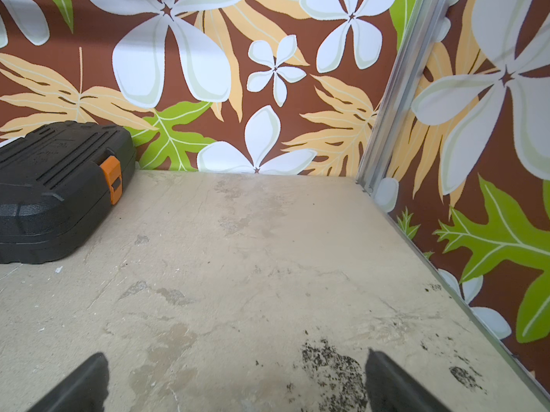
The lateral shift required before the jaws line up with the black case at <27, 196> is 200 millimetres to the left.
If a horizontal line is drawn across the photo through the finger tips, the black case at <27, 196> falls above it.
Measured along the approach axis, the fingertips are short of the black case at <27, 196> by 165 millimetres.
